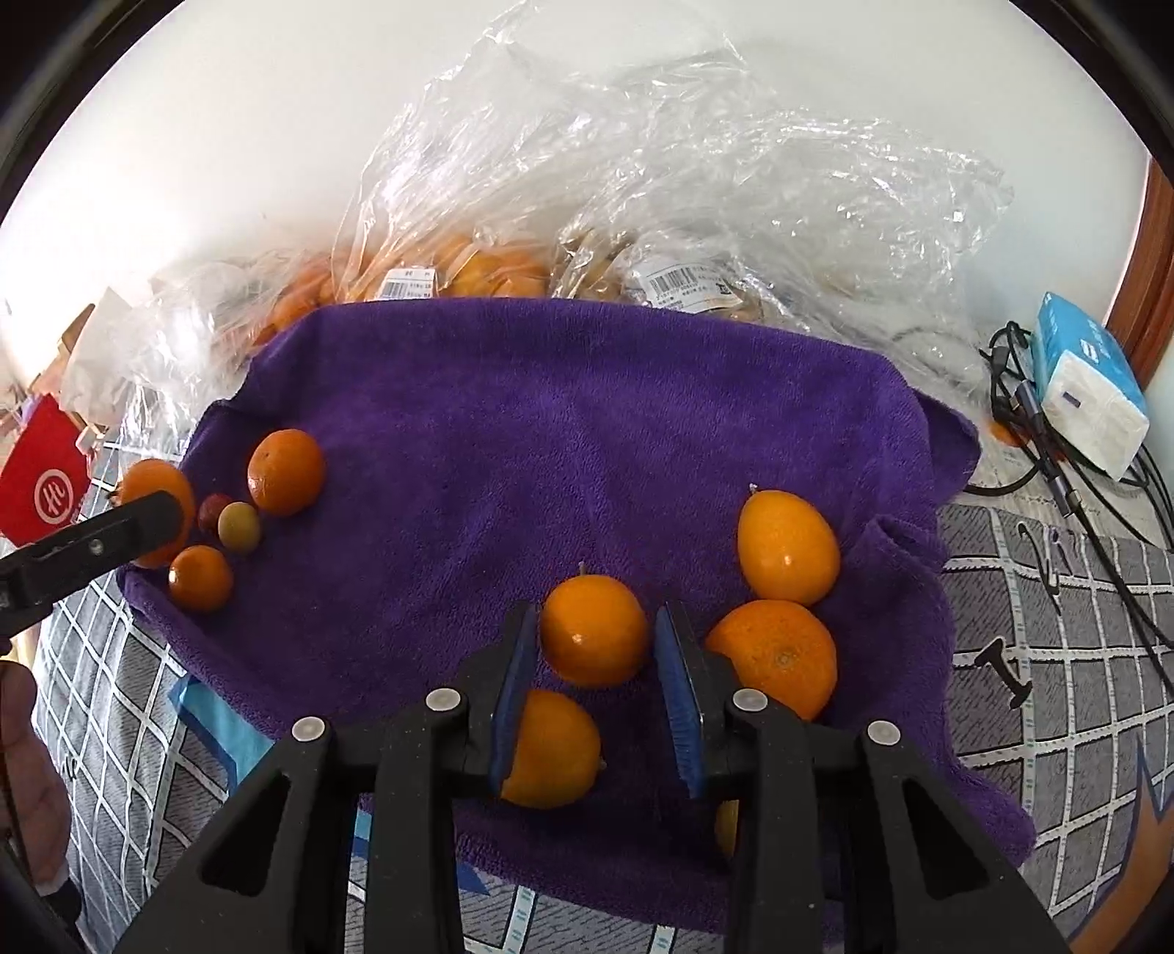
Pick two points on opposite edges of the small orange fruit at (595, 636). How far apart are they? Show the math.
Real span: about 3.2 cm
Endpoints: (595, 574), (595, 688)
Span in pixels = 688 - 574 = 114 px
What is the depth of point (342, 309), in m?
0.23
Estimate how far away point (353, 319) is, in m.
0.22
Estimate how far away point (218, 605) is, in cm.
14.3
